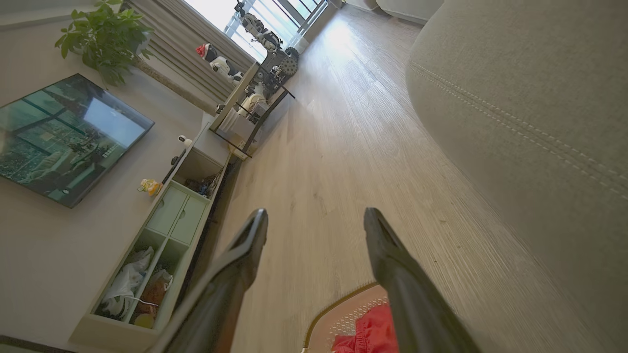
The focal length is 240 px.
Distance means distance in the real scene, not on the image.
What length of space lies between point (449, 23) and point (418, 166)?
0.453 m

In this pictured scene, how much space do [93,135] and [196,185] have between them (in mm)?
992

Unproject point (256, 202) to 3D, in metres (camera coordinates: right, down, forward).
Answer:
(-0.378, 0.183, 1.642)

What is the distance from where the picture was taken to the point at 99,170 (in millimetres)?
1957

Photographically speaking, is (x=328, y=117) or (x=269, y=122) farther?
(x=269, y=122)

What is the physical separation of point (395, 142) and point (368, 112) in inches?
12.76

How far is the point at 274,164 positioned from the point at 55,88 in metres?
2.313

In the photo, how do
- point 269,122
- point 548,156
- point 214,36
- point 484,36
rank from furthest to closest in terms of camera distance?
point 214,36
point 269,122
point 484,36
point 548,156

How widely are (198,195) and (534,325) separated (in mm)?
1997

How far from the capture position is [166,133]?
2678mm

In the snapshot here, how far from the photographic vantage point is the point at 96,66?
2697 mm

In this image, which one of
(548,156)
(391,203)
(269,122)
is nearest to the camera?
(548,156)

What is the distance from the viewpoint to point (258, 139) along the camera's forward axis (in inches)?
103.91

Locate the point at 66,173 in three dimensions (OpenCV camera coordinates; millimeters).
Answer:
(-1857, -15, 1786)

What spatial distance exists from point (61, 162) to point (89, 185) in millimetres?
278

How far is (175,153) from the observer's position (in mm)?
2537

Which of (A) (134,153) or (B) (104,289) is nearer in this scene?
(B) (104,289)

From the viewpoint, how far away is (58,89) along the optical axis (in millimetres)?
2215

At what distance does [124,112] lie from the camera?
97.92 inches

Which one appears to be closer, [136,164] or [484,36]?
[484,36]

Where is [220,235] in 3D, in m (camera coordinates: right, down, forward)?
(-0.697, 0.456, 1.848)

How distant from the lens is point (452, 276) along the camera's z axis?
1.625ft

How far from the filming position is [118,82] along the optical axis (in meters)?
2.745
